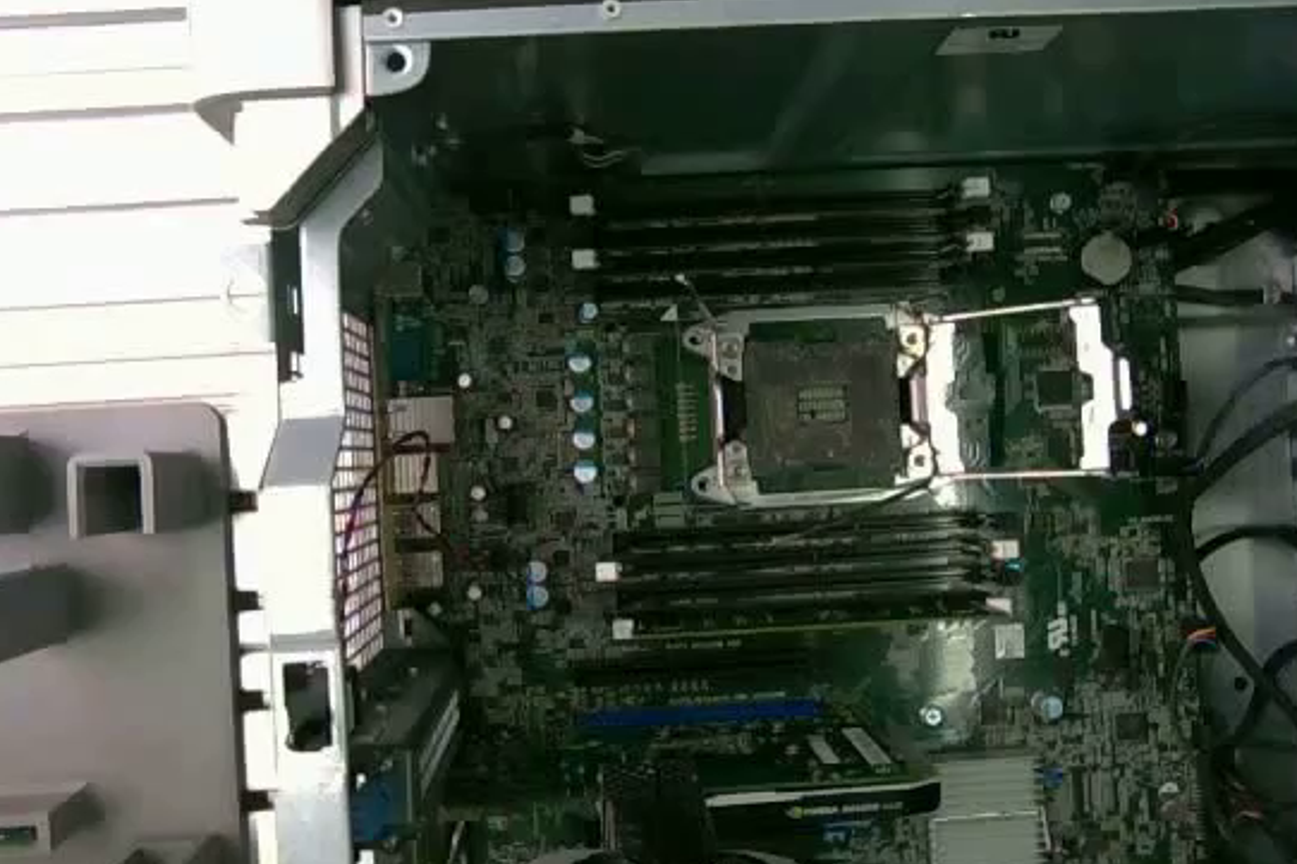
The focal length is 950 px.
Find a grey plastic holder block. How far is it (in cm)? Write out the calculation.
Location: (149, 491)
Opposite edges: (70, 497), (206, 491)
Apparent size = sqrt((206 - 70)**2 + (497 - 491)**2) = 136 px
Actual size ~ 5.0 cm
Depth = focal length * actual size / apparent size = 950 * 5.0 / 136 = 34.9 cm
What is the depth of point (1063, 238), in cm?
36.9
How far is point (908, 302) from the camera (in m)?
0.364
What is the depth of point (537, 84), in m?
0.255
